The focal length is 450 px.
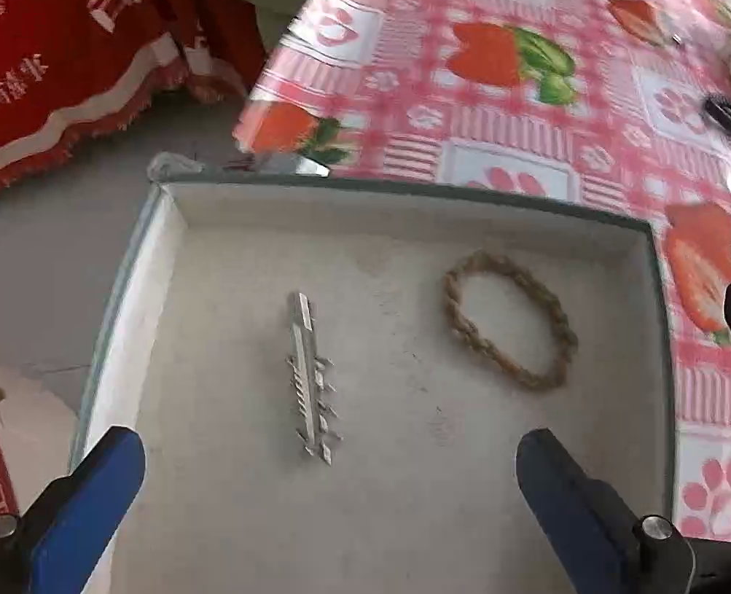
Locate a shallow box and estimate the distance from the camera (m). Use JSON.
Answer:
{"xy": [399, 194], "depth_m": 0.170}

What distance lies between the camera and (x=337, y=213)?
0.593 feet

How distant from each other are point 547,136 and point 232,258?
0.176m

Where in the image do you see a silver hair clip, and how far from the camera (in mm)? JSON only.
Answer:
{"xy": [313, 380], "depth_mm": 162}

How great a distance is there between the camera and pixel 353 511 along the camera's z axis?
14.8cm

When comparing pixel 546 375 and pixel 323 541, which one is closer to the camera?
pixel 323 541

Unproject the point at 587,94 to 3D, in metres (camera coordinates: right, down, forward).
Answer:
(0.140, -0.125, 0.235)

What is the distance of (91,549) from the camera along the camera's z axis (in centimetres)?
7.0

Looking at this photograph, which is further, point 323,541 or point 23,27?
point 23,27

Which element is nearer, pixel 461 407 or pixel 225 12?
pixel 461 407

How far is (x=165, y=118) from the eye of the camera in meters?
0.933

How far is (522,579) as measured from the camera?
13.6cm

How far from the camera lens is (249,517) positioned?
0.147 metres

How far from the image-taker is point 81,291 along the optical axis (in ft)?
2.588

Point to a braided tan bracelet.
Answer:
(508, 330)

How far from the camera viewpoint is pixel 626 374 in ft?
0.539

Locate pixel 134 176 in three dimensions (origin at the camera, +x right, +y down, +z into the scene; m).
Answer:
(-0.508, -0.270, 0.880)

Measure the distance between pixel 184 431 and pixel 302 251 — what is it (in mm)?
89

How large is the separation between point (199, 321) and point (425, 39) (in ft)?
0.730

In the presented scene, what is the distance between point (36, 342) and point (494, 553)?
95.2cm
